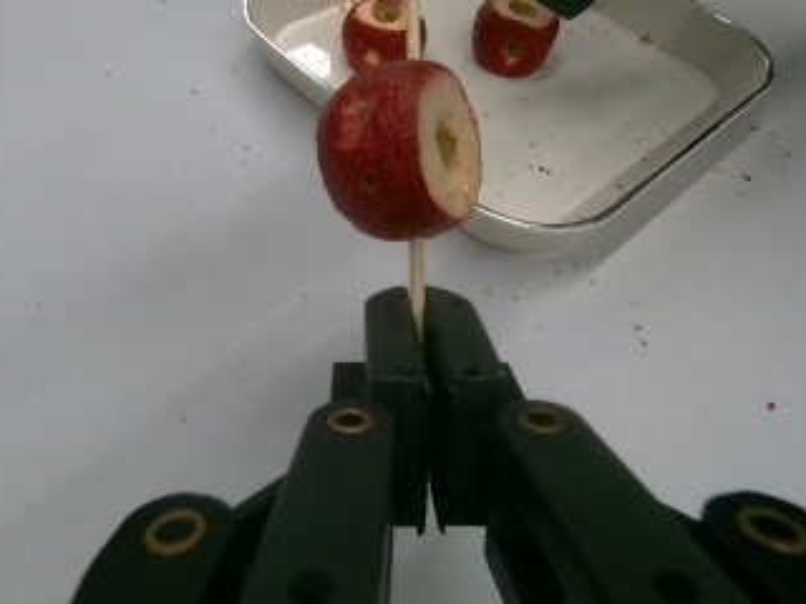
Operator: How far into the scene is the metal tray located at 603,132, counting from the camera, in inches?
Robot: 7.4 inches
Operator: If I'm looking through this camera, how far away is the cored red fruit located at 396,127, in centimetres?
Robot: 7.1 centimetres
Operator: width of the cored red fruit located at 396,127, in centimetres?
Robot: 2.5 centimetres
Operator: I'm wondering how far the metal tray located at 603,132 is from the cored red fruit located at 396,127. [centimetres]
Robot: 14.7 centimetres
